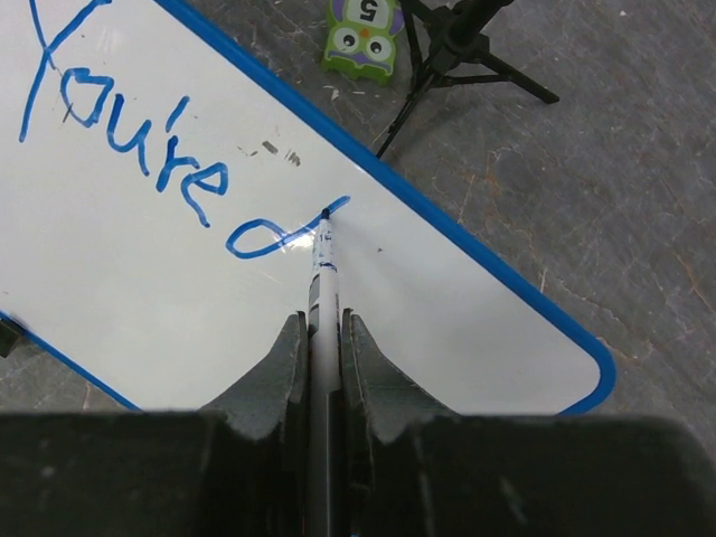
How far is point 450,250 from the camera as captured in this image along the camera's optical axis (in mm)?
185

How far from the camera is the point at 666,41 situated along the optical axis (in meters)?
0.404

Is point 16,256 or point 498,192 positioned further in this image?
point 498,192

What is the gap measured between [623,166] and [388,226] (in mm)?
291

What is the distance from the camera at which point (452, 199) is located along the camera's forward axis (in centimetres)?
35.6

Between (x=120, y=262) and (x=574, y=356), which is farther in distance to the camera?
(x=120, y=262)

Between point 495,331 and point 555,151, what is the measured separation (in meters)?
0.233

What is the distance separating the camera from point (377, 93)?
34.6cm

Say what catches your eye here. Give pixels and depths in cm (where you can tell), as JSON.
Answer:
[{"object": "marker", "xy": [322, 291]}, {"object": "whiteboard", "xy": [85, 291], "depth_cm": 23.8}]

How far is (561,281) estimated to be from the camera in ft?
1.223

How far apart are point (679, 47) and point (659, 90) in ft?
0.139

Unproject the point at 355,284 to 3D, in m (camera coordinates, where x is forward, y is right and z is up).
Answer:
(0.201, -0.001, -0.007)

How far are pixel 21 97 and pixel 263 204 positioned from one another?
11.1 cm

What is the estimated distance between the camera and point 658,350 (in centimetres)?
39.0

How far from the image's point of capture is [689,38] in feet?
1.343

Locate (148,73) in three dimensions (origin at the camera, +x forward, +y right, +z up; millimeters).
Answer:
(175, -78, 73)

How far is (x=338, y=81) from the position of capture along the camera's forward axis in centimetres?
34.0

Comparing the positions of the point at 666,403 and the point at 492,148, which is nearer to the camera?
the point at 492,148
